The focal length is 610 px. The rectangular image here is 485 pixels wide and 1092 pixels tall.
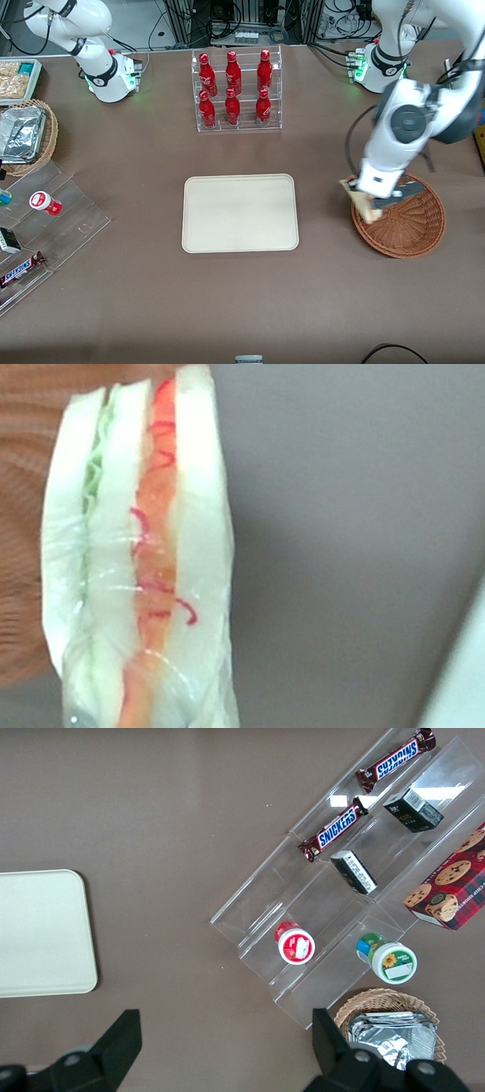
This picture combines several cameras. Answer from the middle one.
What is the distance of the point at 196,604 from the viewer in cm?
14.5

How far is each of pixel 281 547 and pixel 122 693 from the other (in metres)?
0.232

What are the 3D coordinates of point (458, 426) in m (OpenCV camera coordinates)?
(0.117, -0.066, 0.343)

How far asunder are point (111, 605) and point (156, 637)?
0.013m

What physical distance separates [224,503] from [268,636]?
22.0 cm

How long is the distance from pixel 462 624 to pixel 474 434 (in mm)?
108

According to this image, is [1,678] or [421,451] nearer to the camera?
[1,678]

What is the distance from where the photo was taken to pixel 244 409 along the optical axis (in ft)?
1.112

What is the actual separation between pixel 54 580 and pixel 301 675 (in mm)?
248

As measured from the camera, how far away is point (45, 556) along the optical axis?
5.98 inches

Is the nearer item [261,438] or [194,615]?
[194,615]

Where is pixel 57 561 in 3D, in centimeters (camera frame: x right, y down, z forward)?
(-4.7, 0.4, 15.0)

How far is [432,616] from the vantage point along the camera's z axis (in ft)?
1.197

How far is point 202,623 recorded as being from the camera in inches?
5.63

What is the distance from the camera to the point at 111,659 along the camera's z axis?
0.135 m

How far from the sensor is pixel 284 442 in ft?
1.126

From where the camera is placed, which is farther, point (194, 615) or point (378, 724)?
point (378, 724)

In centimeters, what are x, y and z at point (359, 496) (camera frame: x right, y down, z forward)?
(6.5, -2.8, 35.0)

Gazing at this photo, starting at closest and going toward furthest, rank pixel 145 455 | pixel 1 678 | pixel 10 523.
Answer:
pixel 145 455, pixel 1 678, pixel 10 523

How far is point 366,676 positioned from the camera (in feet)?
1.222

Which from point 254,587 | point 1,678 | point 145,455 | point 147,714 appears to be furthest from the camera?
point 254,587

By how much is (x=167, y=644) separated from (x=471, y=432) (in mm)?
262

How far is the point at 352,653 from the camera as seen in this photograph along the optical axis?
369 millimetres
